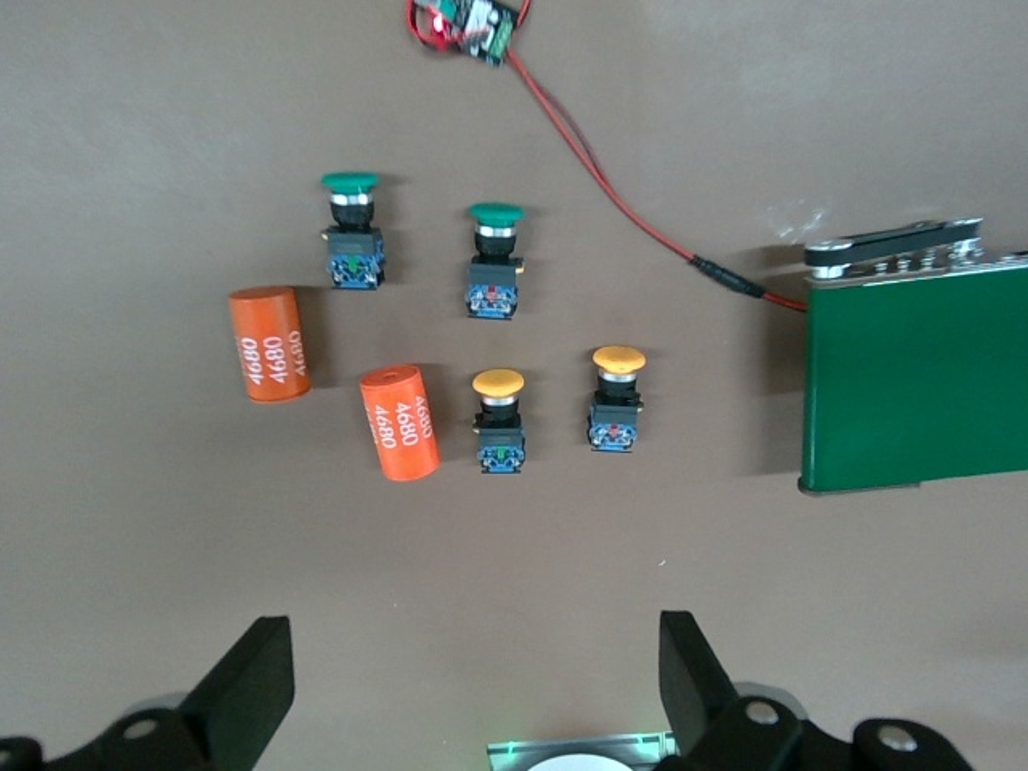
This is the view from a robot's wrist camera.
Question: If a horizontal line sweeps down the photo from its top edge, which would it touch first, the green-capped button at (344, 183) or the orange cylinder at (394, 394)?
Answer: the green-capped button

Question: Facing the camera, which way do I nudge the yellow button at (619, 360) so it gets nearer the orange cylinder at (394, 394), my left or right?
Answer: right

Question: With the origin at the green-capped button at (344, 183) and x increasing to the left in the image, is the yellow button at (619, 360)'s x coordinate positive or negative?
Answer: negative

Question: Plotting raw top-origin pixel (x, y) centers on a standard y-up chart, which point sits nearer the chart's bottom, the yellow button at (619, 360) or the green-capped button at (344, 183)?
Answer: the green-capped button

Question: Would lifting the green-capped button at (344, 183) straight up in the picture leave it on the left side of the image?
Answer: yes

